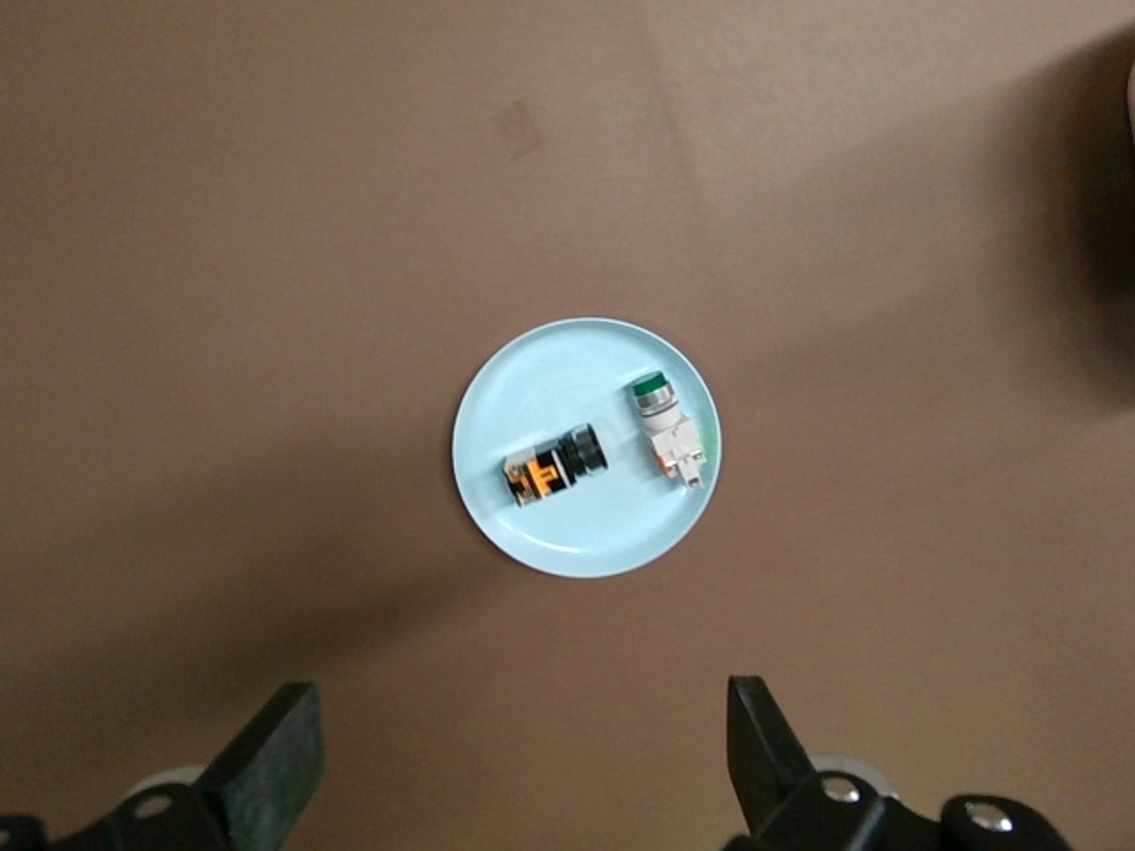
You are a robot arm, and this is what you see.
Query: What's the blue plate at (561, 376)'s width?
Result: approx. 18.5 centimetres
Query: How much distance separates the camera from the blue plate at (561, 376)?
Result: approx. 47.4 centimetres
